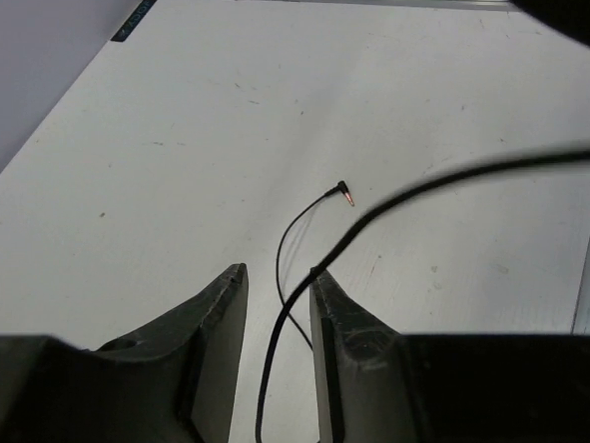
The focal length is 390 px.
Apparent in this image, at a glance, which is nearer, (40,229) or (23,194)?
(40,229)

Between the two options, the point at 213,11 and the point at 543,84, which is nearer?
the point at 543,84

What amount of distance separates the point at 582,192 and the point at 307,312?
0.26 meters

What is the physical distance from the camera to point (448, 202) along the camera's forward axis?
365mm

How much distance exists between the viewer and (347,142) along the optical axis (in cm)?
42.6

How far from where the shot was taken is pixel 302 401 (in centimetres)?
31.6

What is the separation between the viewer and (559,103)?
1.259 ft

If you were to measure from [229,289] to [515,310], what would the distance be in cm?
27.9

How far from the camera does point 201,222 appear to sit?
0.43 metres

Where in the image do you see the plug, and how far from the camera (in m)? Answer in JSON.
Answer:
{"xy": [346, 194], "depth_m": 0.394}

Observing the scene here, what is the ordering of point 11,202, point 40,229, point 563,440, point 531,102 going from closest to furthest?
1. point 563,440
2. point 531,102
3. point 40,229
4. point 11,202

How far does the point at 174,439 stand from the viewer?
66mm

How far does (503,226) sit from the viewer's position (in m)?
0.34

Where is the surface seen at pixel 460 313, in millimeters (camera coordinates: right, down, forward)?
(135, 75, 318)

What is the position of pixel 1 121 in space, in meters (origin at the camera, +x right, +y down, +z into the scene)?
(-0.414, -0.141, 0.546)

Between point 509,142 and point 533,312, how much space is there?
166mm

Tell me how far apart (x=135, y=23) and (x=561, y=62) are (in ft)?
2.02

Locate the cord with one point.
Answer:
(277, 263)

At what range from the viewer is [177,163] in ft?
1.56
